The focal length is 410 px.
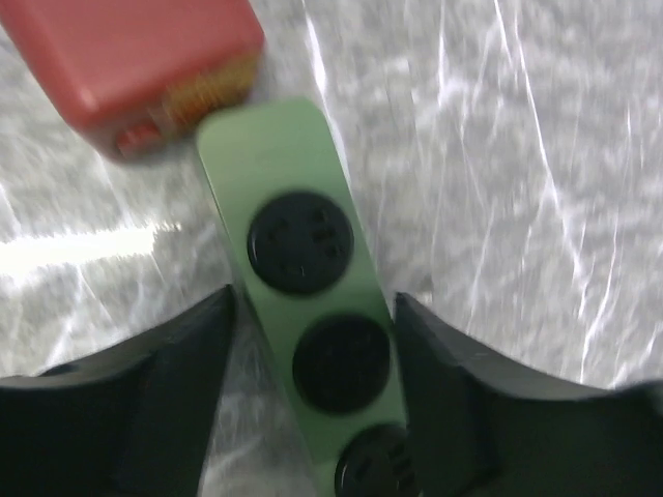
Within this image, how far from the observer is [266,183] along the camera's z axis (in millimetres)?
133

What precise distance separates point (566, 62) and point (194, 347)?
0.745 ft

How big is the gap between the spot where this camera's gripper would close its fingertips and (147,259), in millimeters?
63

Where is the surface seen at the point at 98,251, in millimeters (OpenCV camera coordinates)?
(-83, 0, 145)

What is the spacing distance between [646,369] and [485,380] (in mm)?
227

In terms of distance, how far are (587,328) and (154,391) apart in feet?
0.724

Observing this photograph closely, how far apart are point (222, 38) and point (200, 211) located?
69 millimetres

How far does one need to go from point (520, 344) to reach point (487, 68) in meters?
0.137

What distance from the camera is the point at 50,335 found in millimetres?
140

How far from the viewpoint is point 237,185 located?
13.1cm

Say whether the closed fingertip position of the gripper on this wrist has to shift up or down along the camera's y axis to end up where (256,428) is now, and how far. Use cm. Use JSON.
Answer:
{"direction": "down", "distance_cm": 5.4}

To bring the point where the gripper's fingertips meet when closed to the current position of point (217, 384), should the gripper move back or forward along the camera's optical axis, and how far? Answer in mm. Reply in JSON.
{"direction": "back", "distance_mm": 22}

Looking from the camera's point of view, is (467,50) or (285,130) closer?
(285,130)

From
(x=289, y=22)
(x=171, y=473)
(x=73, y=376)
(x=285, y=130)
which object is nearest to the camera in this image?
(x=73, y=376)

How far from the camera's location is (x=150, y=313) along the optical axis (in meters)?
0.150

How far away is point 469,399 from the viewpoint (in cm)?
7.0

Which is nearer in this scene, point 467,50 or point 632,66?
point 467,50

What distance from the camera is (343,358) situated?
139mm

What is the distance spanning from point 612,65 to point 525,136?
74mm

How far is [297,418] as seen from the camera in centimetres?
13.9

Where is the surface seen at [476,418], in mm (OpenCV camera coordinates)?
(24, 28, 67)

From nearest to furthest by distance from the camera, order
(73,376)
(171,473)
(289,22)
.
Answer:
(73,376) < (171,473) < (289,22)

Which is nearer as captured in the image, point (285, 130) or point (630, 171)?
point (285, 130)

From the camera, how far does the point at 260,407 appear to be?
163 mm

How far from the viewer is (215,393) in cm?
12.6

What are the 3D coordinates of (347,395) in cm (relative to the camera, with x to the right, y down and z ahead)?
(0.6, 5.0, 14.0)

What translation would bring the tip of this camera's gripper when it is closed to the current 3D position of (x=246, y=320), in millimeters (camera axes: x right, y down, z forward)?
(-27, 10, 12)
